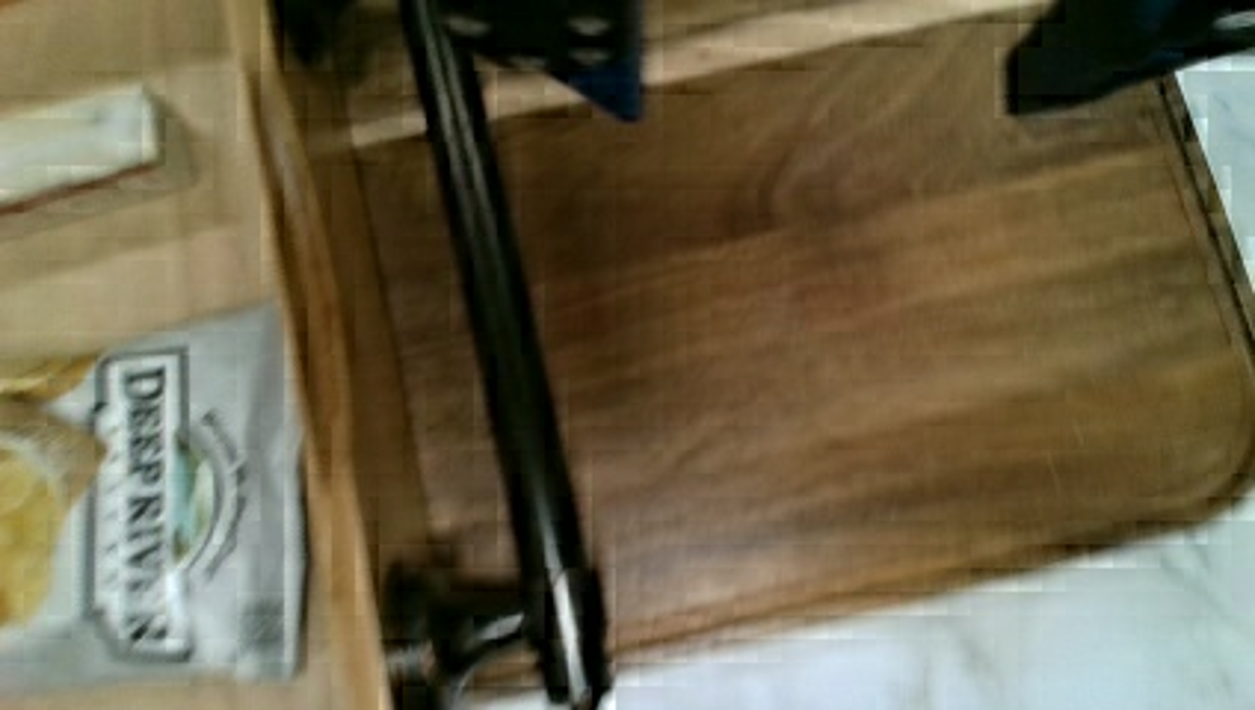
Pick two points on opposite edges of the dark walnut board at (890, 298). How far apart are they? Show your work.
Real size ≈ 22.4 cm
Opposite edges: (835, 47), (954, 584)
Apparent size = √((954 - 835)² + (584 - 47)²) = 550 px
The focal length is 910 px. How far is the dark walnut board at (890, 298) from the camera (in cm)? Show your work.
Depth = focal length × real size / apparent size = 910 × 22.4 / 550 = 37.1 cm
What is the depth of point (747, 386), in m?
0.36
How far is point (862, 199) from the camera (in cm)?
37.5
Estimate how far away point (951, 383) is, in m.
0.36
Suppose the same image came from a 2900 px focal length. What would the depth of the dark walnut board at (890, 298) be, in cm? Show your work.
Depth = focal length × real size / apparent size = 2900 × 22.4 / 550 = 118.1 cm
